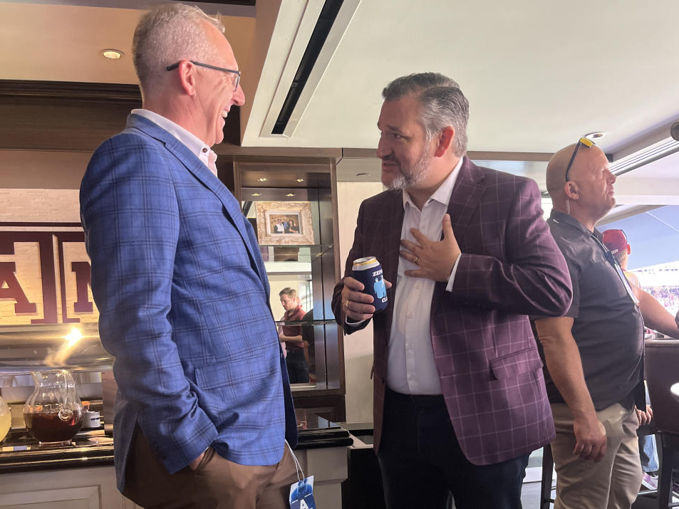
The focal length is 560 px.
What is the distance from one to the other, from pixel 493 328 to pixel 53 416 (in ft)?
3.96

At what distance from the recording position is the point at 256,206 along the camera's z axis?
3467 mm

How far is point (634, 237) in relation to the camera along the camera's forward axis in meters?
7.75

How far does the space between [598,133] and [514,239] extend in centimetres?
277

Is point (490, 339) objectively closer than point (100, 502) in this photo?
Yes

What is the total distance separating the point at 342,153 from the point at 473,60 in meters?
1.34

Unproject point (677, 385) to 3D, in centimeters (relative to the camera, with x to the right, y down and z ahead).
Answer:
(142, 55, 233)

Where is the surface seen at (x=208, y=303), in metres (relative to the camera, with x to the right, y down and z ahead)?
(-0.21, 0.08, 0.90)

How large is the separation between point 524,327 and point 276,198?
2481 millimetres

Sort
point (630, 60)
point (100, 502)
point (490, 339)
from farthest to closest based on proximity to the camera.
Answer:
1. point (630, 60)
2. point (100, 502)
3. point (490, 339)

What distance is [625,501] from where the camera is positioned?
5.77ft

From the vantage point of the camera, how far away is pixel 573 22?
84.6 inches

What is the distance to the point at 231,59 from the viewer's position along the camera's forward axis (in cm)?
112

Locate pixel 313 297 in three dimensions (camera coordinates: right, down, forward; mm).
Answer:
(-165, 279, 3567)

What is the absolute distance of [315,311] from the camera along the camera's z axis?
11.7ft

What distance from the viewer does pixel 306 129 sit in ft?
10.6

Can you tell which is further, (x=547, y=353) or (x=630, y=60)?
(x=630, y=60)

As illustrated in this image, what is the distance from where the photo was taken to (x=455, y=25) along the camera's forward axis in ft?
6.97

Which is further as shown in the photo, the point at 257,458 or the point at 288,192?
the point at 288,192

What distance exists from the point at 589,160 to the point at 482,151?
1.87 m

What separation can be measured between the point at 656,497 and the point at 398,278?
2.41 metres

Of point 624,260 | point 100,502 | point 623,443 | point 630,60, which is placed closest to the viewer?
point 100,502

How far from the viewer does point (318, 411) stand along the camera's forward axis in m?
3.44
